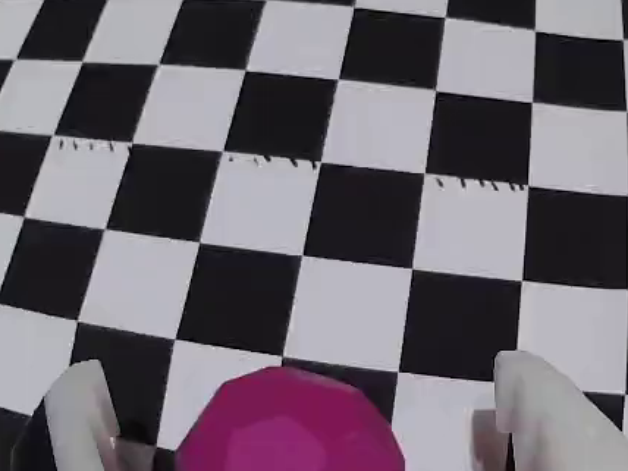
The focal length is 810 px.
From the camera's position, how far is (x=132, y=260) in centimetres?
14.9

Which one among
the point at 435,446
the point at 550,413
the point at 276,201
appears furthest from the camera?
the point at 276,201

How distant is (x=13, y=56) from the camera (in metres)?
0.175

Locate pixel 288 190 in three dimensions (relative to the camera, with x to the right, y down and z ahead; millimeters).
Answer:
(-5, -9, 153)

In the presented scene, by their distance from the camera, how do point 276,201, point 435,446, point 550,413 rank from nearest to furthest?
point 550,413 < point 435,446 < point 276,201

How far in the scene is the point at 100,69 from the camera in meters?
0.170

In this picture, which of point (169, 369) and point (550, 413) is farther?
point (169, 369)

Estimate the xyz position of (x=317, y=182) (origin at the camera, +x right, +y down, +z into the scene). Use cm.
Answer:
(0.1, -1.0, 15.3)

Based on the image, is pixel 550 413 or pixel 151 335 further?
pixel 151 335

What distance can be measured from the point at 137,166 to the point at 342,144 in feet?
0.137

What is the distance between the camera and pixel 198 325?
143 millimetres

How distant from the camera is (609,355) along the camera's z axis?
0.133m

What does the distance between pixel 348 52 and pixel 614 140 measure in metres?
0.058

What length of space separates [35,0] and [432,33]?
10.0 centimetres

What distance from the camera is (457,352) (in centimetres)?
13.7

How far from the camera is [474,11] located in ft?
0.555

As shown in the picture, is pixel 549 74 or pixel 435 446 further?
pixel 549 74

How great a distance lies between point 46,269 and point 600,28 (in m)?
0.129

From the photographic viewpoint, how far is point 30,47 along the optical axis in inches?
6.90

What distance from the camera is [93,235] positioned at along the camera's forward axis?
0.152 m

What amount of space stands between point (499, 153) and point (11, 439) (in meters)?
0.110

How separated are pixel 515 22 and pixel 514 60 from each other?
1.1 cm

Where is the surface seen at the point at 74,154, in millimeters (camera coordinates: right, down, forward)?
(-51, -17, 161)
